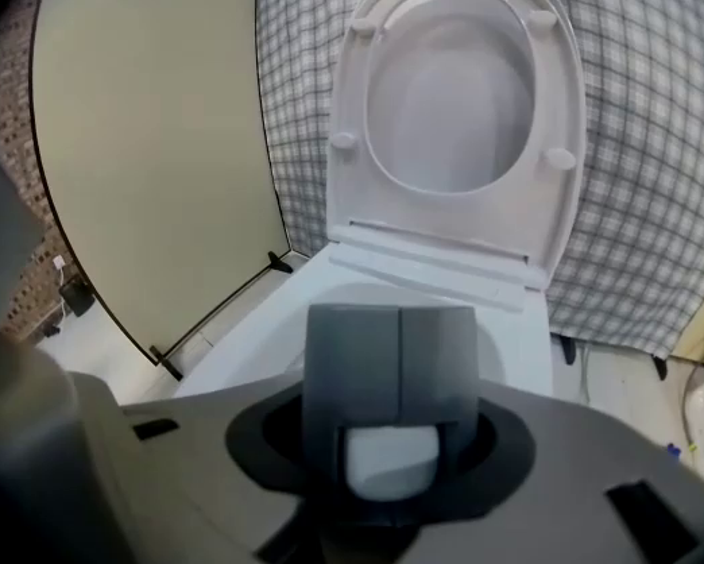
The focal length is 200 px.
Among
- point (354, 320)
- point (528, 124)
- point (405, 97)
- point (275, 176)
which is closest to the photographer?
point (354, 320)

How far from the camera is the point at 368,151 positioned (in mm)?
260

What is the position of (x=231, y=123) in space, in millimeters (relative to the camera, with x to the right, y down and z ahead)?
(-527, -642, 654)

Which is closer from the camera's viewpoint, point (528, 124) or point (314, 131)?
point (528, 124)

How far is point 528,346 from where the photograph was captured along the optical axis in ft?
0.568

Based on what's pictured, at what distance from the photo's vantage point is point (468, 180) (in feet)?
0.836

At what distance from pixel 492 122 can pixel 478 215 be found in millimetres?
145

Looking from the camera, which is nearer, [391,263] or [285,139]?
[391,263]

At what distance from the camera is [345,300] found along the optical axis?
311 mm

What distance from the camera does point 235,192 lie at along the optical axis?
2.599 ft

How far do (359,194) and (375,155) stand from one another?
0.074 metres

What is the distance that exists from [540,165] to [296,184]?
0.874 meters

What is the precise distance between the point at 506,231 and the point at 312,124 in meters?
0.716

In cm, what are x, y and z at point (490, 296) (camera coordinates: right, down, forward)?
(17.4, 2.1, 22.4)

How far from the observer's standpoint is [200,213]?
691 millimetres

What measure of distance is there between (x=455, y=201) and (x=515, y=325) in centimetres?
17.5

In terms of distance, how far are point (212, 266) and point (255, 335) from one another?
2.462 ft

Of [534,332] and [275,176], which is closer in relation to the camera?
[534,332]

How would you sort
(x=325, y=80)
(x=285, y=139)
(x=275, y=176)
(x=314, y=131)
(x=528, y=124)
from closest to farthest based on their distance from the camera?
(x=528, y=124) < (x=325, y=80) < (x=314, y=131) < (x=285, y=139) < (x=275, y=176)

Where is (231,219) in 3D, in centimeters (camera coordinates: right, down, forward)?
(-53.5, -26.4, 81.6)

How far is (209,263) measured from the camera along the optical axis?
0.783m

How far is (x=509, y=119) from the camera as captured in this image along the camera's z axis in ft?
0.591

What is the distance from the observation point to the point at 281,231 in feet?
3.532
